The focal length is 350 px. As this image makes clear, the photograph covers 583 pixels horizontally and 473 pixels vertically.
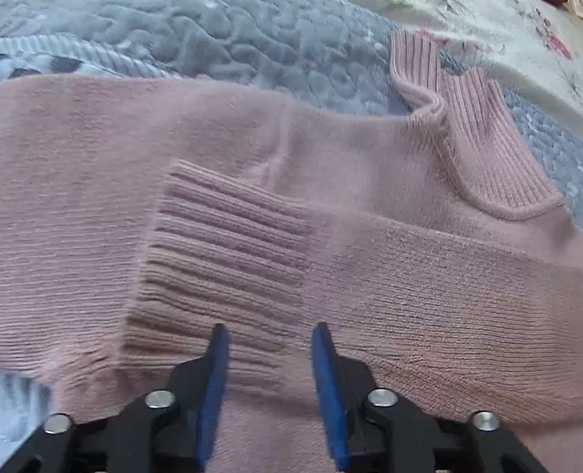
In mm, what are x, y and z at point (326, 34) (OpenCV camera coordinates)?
(29, -154, 234)

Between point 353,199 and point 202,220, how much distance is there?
0.284ft

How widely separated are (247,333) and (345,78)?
195 millimetres

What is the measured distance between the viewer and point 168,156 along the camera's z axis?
0.160 meters

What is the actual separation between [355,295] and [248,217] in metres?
0.065

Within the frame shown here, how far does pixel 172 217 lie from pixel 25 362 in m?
0.091

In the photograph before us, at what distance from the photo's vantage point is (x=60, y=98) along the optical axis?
0.146 metres

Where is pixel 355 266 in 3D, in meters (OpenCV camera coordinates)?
(0.033, 0.015, 0.175)

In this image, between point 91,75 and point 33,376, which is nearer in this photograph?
point 33,376

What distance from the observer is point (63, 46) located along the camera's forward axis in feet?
0.513

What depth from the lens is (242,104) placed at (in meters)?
0.185

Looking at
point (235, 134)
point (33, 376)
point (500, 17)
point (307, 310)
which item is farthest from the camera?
point (500, 17)

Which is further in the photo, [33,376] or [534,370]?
[534,370]

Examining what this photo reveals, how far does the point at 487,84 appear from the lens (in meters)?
0.286

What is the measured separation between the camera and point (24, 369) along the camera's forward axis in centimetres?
10.1

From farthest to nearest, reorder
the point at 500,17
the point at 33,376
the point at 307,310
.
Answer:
the point at 500,17
the point at 307,310
the point at 33,376

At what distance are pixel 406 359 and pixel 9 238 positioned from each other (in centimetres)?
19.9

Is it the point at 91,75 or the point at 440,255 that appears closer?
the point at 91,75

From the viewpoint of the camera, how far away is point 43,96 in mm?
142

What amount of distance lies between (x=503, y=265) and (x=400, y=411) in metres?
0.185

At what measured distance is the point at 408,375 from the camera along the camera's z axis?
15.9 cm

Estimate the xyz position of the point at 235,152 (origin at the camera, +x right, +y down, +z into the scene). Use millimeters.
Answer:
(-29, -44, 177)

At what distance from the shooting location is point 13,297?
0.361 feet
